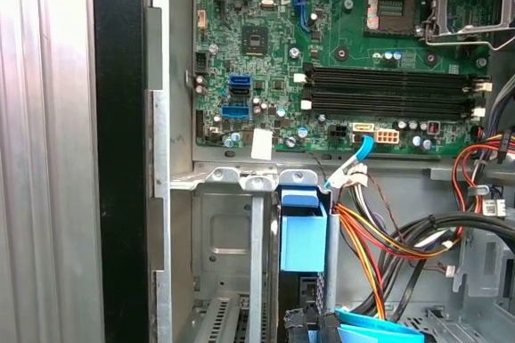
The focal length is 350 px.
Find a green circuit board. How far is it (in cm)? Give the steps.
Location: (252, 34)
Edges: (196, 62), (486, 70)
Size in the image = sqrt((486 - 196)**2 + (70 - 62)**2) = 290 px
Actual size ~ 24.5 cm
Depth = focal length * actual size / size in the image = 350 * 24.5 / 290 = 29.6 cm
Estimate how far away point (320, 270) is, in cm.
17.0
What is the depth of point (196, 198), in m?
0.320
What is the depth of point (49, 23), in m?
0.299
